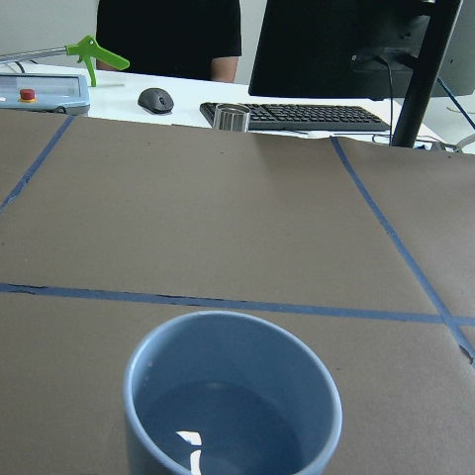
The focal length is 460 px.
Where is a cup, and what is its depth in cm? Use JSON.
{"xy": [228, 396], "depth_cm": 22.0}
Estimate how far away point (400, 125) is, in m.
0.799
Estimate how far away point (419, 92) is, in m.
0.759
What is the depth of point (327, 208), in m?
0.522
